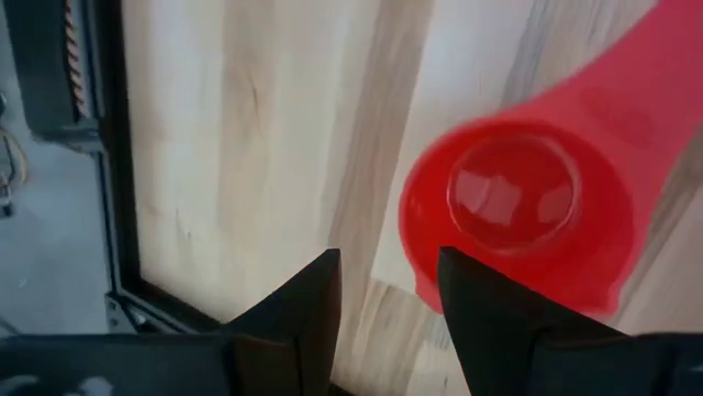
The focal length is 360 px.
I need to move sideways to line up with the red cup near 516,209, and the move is 70 mm right.
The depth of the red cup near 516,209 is 176 mm.
